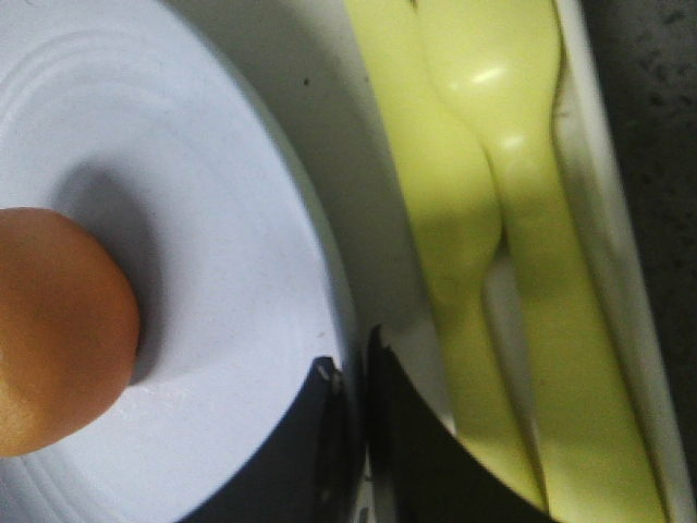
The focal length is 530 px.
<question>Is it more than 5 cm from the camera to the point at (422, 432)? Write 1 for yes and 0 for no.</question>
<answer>1</answer>
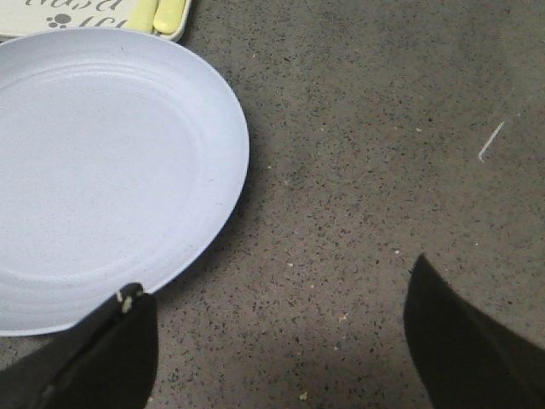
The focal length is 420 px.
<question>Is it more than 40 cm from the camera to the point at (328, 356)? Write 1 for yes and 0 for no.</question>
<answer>0</answer>
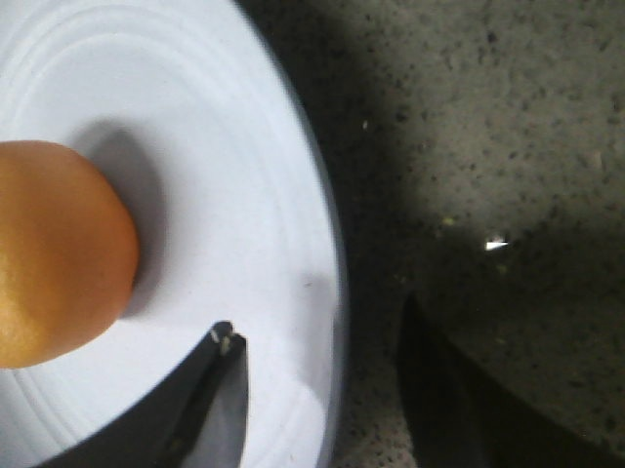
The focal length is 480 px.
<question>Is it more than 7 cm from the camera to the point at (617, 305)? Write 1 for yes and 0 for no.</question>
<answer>1</answer>
